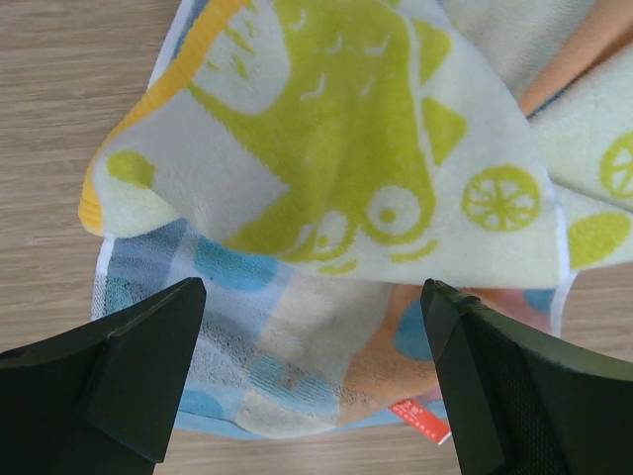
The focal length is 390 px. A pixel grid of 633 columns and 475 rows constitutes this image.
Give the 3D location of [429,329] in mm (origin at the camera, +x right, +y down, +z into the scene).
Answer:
(41, 34, 143)

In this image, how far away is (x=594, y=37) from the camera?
0.171 metres

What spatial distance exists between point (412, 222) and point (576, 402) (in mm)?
122

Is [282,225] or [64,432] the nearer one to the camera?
[64,432]

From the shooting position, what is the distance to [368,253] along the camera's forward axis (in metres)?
0.186

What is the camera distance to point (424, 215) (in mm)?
176

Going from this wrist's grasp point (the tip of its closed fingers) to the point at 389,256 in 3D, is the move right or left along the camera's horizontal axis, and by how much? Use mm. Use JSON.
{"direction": "right", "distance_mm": 37}

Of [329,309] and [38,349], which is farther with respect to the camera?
[329,309]

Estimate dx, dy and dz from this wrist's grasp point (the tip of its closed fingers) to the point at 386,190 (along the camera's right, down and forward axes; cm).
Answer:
(3.4, -3.9, 2.6)

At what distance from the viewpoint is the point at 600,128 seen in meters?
0.177

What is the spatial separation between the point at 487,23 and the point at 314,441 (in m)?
0.272

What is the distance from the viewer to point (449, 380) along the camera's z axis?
12.0 centimetres

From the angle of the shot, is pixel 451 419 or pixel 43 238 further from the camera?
pixel 43 238

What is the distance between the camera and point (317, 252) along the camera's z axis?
0.186 m

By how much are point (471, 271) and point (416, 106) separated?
0.082 metres

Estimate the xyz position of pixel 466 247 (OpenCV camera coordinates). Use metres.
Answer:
(0.069, 0.005, 0.180)

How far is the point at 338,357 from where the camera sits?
8.15 inches

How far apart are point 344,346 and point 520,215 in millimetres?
111

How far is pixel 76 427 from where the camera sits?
0.236 ft

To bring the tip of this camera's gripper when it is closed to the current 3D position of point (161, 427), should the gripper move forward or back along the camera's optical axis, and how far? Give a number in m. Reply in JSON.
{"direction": "back", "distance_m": 0.039}

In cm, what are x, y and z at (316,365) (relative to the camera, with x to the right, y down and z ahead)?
(-0.1, 7.0, 21.0)

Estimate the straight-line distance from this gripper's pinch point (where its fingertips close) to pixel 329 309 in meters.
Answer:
0.077

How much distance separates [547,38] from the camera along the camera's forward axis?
0.574 ft

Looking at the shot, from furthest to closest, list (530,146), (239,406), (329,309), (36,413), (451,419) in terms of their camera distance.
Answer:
(239,406)
(329,309)
(530,146)
(451,419)
(36,413)

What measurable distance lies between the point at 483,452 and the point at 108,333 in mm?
93

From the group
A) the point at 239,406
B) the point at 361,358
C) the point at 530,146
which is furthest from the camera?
the point at 239,406

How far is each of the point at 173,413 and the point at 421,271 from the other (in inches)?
4.94
